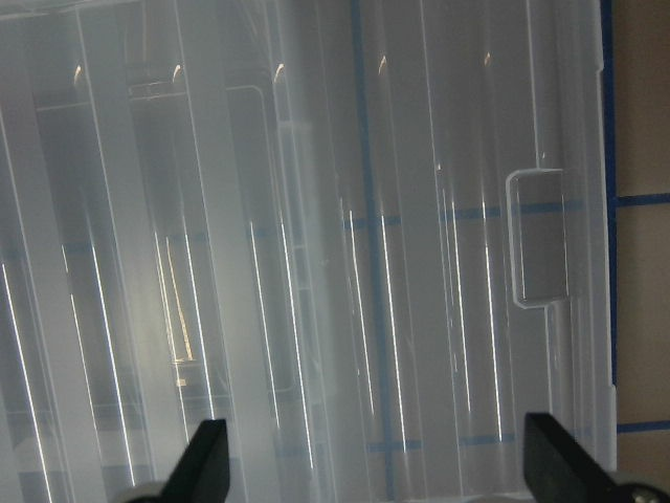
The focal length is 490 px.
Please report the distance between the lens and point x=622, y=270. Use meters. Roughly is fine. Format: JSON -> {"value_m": 0.49}
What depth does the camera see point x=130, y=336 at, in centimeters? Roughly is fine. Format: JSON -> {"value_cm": 50}
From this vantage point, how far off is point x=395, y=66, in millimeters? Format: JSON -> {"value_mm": 469}
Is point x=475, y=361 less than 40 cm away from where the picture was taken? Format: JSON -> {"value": false}
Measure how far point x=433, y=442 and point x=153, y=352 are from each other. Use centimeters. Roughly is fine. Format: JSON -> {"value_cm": 31}
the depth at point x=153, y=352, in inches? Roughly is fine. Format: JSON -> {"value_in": 20}
